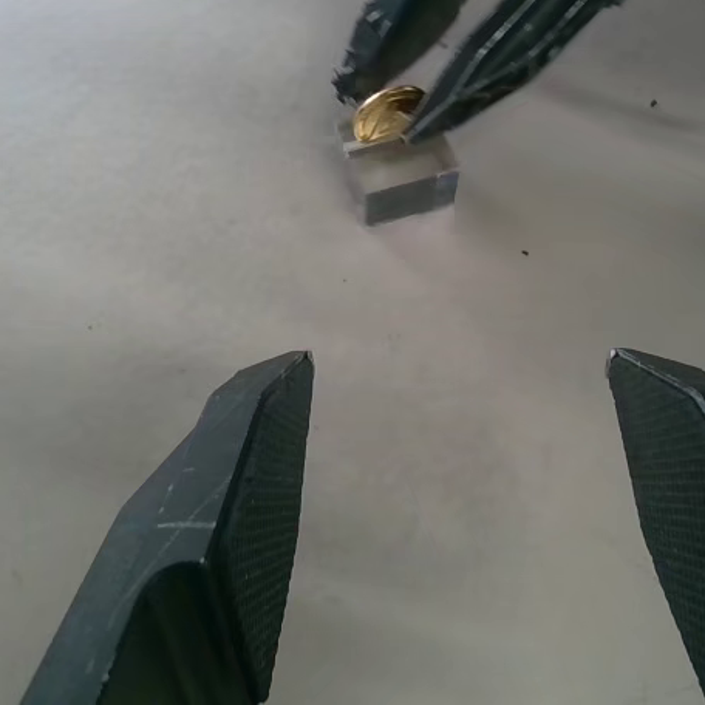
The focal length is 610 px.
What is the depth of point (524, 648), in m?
0.12
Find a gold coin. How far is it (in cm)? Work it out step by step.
Position in the image: (382, 118)
Edge pixels: (353, 121), (416, 107)
Size in pixels = sqrt((416 - 353)**2 + (121 - 107)**2) = 65 px
Actual size ~ 1.9 cm
Distance from the camera = focal length * actual size / size in pixels = 610 * 1.9 / 65 = 17.8 cm
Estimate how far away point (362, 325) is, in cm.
15.4
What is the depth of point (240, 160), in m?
0.17
